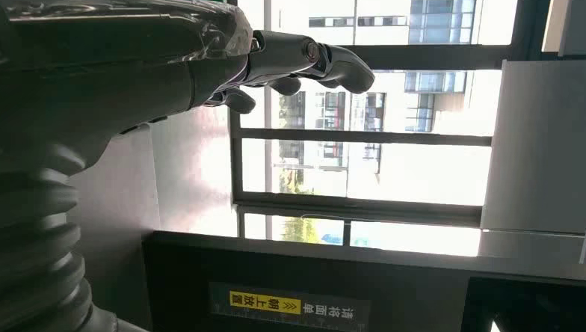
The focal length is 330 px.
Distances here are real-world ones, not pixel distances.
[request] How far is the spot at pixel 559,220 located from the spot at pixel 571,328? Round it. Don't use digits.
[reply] Two hundred fourteen centimetres
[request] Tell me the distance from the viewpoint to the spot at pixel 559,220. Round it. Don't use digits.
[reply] One hundred ninety-four centimetres
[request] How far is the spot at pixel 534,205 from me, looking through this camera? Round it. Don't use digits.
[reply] One hundred ninety-seven centimetres
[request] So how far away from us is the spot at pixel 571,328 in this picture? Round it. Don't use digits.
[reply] Thirty centimetres
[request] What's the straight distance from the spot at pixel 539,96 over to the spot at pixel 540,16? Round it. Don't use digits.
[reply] Forty-eight centimetres
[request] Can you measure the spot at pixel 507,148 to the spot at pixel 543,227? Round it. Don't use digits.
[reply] Fifty-four centimetres
